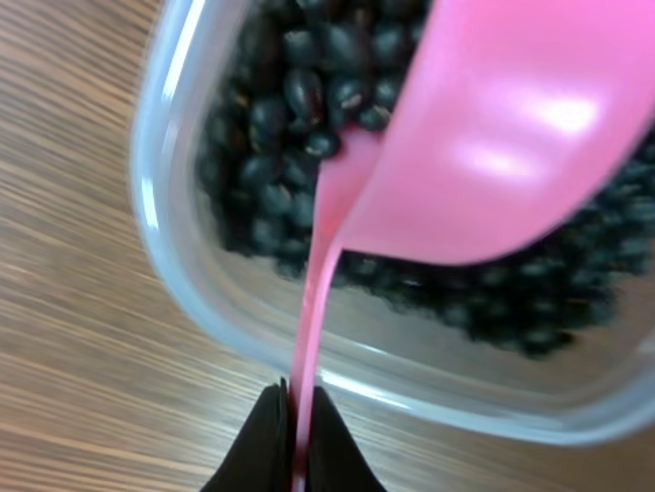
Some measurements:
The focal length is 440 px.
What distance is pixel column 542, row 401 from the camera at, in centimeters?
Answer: 23 centimetres.
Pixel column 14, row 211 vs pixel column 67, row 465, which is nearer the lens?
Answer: Pixel column 14, row 211.
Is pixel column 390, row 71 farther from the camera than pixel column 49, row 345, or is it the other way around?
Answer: Pixel column 49, row 345.
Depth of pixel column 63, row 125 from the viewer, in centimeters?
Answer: 13 centimetres.
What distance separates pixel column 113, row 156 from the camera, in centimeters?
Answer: 14 centimetres.
